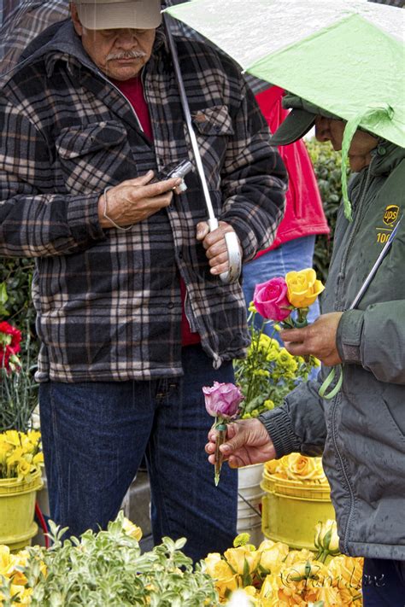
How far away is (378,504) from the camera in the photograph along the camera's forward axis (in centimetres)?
315

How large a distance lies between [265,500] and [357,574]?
2069 millimetres

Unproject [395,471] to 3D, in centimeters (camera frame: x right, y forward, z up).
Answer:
(37, 307, -32)

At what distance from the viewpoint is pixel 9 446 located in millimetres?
6160

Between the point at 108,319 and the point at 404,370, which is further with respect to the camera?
the point at 108,319

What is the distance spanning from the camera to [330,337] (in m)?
3.11

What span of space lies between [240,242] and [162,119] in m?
0.44

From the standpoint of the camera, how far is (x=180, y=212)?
4682mm

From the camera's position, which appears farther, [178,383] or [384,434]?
[178,383]

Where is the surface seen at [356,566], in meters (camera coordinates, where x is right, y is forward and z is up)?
(0.38, 3.92, -0.65)

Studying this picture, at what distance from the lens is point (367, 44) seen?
291cm

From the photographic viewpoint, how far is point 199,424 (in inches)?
188

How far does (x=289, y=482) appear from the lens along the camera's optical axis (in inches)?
226

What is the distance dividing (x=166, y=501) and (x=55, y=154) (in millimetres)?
1108

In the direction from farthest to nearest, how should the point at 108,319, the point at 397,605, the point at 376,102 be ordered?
the point at 108,319 → the point at 397,605 → the point at 376,102

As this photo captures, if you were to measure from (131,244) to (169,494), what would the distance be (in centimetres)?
80

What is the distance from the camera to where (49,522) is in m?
2.99

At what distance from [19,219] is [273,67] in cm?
181

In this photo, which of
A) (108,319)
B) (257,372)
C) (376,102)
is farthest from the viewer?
(257,372)

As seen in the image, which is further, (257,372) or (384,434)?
(257,372)

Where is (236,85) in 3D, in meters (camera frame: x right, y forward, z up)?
(0.11, 5.00, 0.68)

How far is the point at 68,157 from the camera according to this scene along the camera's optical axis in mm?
4585

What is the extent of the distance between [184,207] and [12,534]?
183cm
